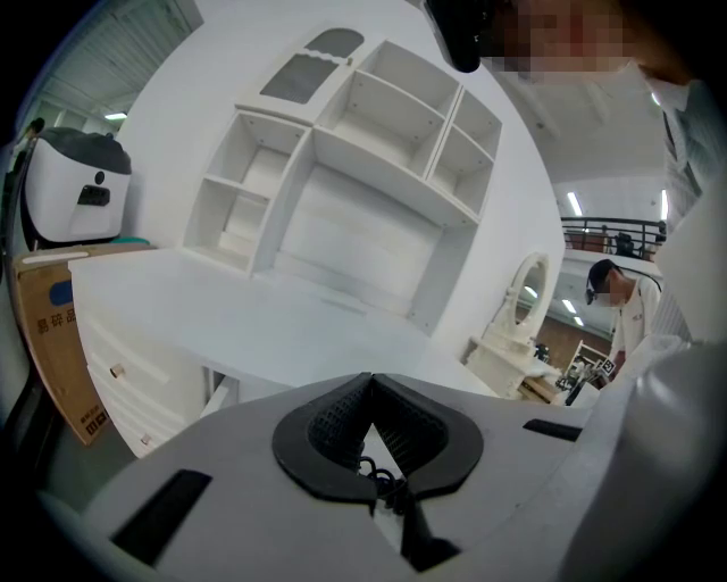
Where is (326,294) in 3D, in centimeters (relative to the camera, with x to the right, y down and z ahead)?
(-15.2, 1.1, 63.0)

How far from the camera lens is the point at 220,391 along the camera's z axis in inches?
6.66

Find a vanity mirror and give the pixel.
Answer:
(521, 301)

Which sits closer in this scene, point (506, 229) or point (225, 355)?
point (225, 355)

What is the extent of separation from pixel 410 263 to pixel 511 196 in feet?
3.09

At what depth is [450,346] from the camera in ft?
3.47

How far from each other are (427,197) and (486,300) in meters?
0.86

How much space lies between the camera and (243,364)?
0.18 m

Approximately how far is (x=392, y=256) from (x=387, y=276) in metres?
0.10

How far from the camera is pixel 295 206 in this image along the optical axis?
0.62 metres

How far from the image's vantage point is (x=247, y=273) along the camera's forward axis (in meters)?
0.45

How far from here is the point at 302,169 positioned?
0.49 m

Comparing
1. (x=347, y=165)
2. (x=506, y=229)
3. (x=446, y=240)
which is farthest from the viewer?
(x=506, y=229)

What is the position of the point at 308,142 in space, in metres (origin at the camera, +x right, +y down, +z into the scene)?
(-0.182, -0.464, 0.416)

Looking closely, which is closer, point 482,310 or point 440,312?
point 440,312

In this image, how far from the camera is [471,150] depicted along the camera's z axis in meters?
0.54

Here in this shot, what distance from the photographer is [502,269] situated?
3.342ft

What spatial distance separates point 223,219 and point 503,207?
60.08 inches
